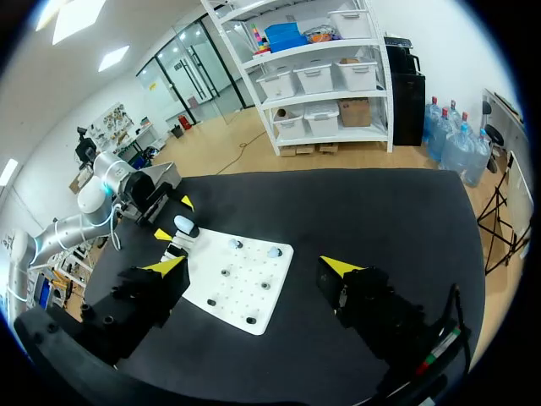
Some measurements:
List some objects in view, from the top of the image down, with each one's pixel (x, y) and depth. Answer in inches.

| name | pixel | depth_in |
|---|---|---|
| white plastic bin | [360, 75] | 35.1 |
| white plastic bin | [314, 76] | 42.4 |
| white plastic bin | [280, 83] | 48.7 |
| white metal shelf | [340, 92] | 43.0 |
| cardboard box | [354, 112] | 51.2 |
| white plastic bin | [322, 117] | 52.5 |
| white plastic bin | [292, 128] | 60.7 |
| white metal shelf | [372, 133] | 51.0 |
| white pegboard | [238, 281] | 11.0 |

